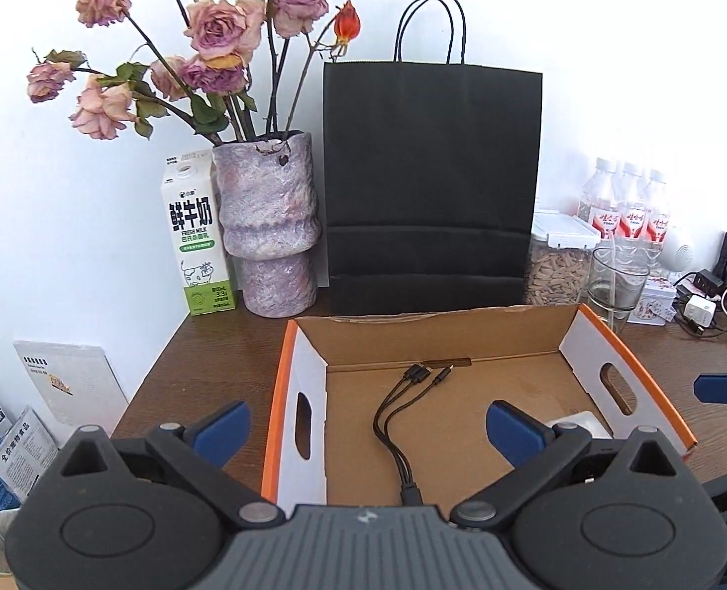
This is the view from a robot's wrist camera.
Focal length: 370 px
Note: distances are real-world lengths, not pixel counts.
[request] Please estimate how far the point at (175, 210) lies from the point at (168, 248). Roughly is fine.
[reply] 166 mm
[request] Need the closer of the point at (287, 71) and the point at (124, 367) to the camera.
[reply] the point at (287, 71)
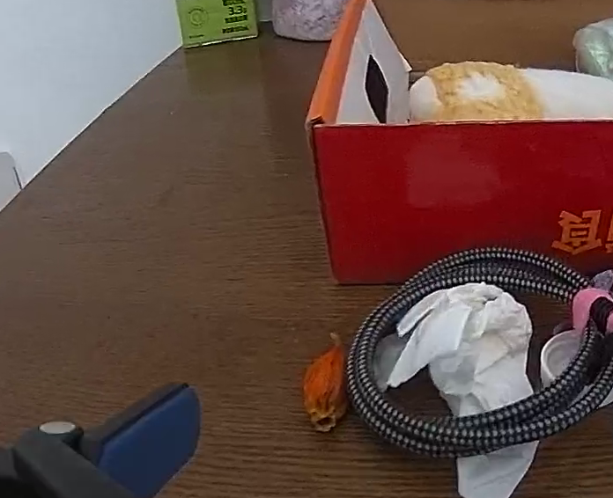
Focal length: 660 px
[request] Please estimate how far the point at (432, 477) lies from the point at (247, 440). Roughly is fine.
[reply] 61 mm
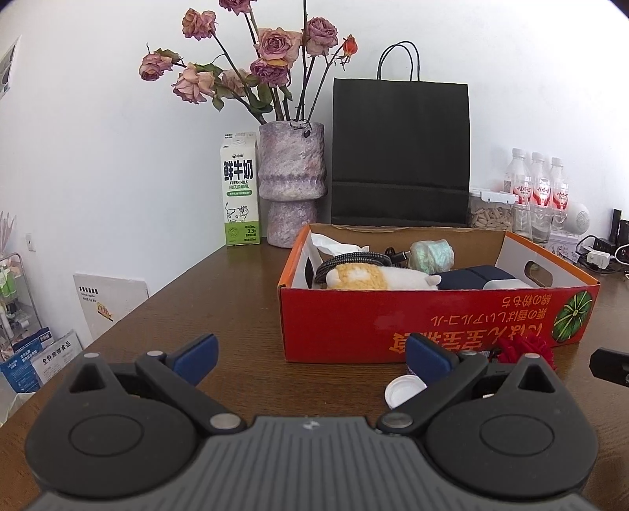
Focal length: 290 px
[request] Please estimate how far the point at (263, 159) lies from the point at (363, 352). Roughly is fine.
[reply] 424 mm
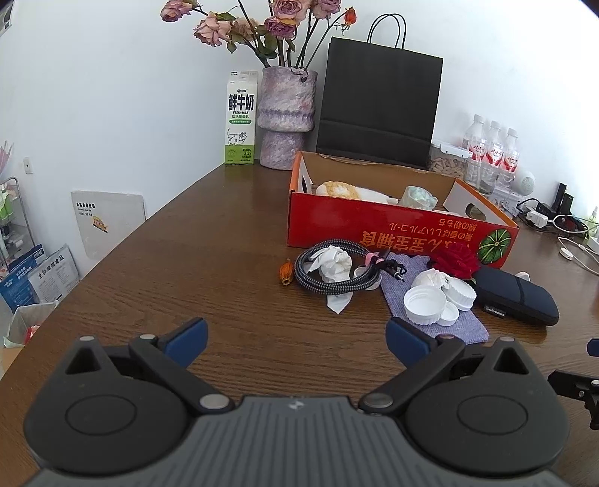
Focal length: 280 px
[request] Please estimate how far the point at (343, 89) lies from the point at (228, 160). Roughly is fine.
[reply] 319 mm
